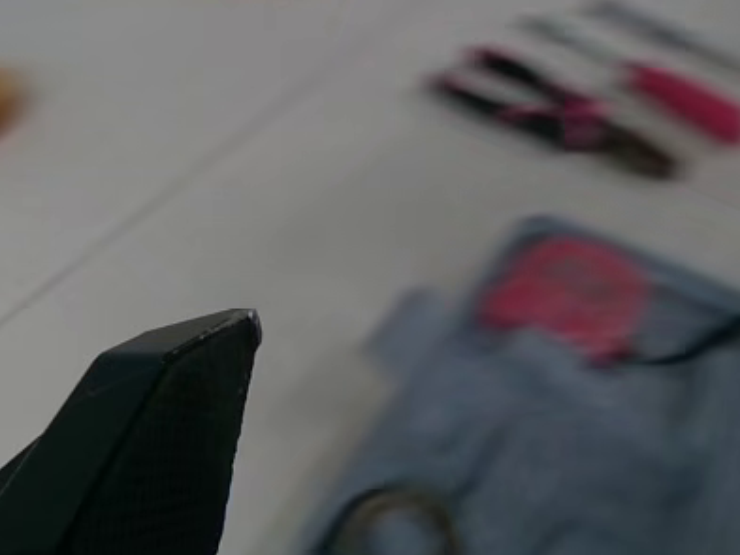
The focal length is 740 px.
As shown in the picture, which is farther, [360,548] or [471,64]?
[471,64]

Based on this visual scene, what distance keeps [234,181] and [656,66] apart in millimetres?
283

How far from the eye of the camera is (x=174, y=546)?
0.073 meters

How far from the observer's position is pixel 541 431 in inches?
11.18

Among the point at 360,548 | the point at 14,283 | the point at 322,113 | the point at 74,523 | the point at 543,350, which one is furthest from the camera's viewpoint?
the point at 322,113

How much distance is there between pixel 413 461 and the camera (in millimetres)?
275

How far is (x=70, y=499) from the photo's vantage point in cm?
6.1

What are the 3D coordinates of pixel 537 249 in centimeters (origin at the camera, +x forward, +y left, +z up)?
(33.8, -7.9, 1.4)

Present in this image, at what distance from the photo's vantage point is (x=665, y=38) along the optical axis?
490mm

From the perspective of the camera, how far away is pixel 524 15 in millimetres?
514

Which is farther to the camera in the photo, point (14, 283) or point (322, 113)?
point (322, 113)

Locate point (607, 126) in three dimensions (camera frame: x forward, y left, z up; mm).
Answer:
(416, -139, 89)

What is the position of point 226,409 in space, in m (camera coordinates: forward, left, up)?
(0.090, 0.017, -0.016)

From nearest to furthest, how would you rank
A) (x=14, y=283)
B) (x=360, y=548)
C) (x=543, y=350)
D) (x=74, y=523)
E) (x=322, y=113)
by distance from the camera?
(x=74, y=523), (x=360, y=548), (x=543, y=350), (x=14, y=283), (x=322, y=113)

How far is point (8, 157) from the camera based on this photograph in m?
0.433

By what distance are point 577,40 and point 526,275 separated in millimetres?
241

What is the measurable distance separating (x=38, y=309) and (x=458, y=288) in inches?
7.64

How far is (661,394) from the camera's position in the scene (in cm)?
29.2

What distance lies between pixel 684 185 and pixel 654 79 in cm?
7.4

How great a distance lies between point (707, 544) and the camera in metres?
0.241

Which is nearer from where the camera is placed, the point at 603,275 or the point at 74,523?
the point at 74,523

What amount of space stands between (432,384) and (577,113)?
0.708 ft
